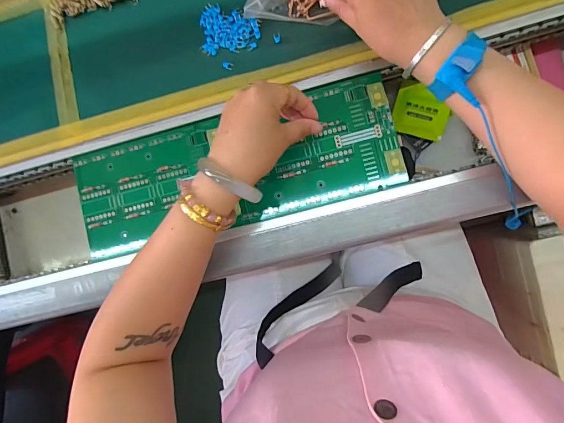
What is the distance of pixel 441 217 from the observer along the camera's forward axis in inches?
14.34

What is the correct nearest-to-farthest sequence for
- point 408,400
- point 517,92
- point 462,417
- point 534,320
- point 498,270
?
point 462,417, point 408,400, point 517,92, point 534,320, point 498,270

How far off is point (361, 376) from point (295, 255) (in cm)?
13.7

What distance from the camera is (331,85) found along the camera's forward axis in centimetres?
39.3

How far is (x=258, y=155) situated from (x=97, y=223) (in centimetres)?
22.8

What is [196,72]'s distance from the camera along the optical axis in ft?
1.326

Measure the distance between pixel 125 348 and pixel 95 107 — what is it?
26.6 cm

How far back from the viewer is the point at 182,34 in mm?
407

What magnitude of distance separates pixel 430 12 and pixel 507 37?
136mm

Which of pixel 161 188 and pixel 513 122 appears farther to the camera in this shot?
pixel 161 188

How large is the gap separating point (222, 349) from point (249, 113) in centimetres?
40.9

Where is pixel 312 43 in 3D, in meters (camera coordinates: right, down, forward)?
(0.032, -0.176, 0.383)

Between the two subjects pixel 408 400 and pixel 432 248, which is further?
pixel 432 248

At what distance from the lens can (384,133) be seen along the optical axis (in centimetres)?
38.5

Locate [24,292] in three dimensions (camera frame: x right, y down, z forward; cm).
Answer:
(-29.2, 9.2, 41.4)

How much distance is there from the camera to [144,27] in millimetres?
416

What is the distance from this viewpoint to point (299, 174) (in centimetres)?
39.4

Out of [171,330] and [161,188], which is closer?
[171,330]

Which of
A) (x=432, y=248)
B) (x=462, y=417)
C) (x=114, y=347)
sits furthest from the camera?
(x=432, y=248)

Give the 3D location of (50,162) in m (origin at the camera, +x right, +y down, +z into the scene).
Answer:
(-0.267, -0.056, 0.420)

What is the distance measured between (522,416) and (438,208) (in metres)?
0.195

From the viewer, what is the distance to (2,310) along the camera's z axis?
422mm

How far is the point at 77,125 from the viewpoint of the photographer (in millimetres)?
411
